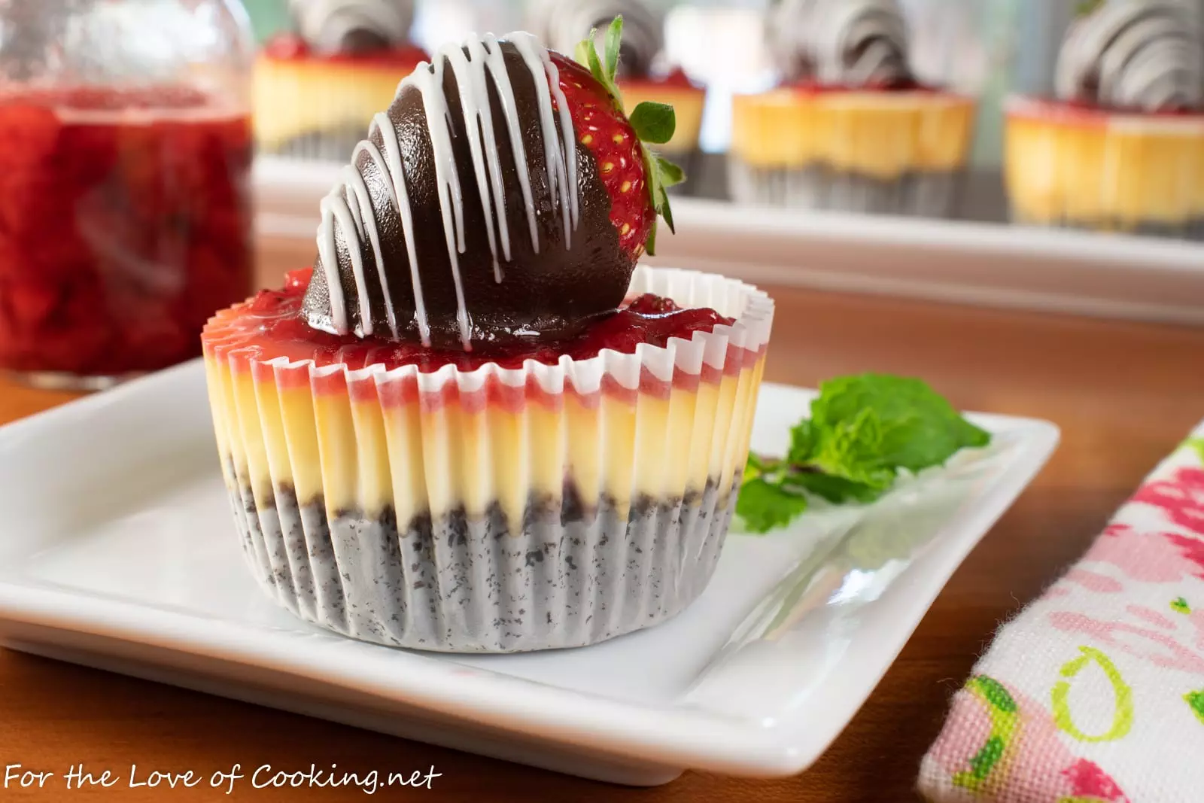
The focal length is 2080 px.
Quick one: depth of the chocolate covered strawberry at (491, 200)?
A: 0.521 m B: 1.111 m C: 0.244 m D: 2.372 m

C

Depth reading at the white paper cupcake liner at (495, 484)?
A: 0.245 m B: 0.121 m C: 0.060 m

A

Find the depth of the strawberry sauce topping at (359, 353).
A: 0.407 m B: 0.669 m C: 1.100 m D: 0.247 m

D

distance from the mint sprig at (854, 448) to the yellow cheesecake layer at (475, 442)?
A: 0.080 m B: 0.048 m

A

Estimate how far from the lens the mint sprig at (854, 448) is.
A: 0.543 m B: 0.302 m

B

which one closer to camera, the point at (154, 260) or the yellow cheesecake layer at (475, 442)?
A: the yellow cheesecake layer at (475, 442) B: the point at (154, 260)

A

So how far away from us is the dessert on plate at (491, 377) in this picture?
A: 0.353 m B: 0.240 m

B

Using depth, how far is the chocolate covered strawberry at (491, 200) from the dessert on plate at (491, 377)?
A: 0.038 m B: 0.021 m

B

